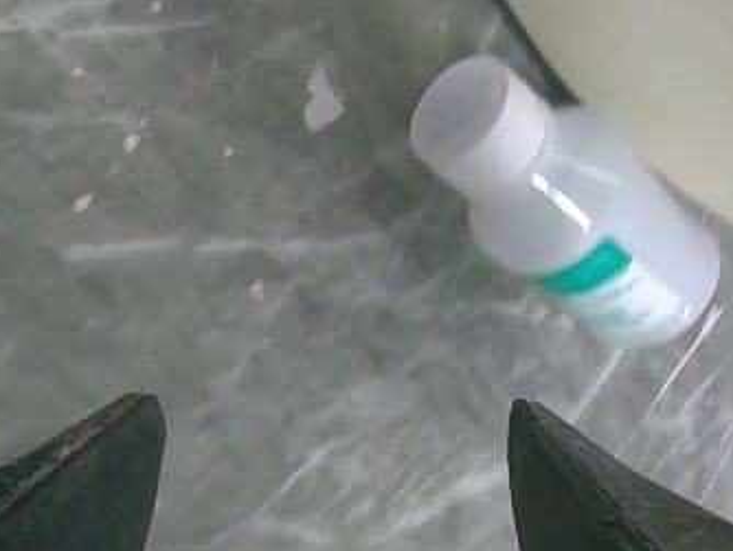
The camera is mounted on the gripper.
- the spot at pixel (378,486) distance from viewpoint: 239 millimeters.
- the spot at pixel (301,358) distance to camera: 214 millimeters.
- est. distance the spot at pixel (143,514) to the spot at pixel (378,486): 108 millimeters.
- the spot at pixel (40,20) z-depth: 162 millimeters.
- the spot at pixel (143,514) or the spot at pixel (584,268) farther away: The spot at pixel (584,268).
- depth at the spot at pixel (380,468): 238 millimeters.
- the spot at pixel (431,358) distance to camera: 243 millimeters.
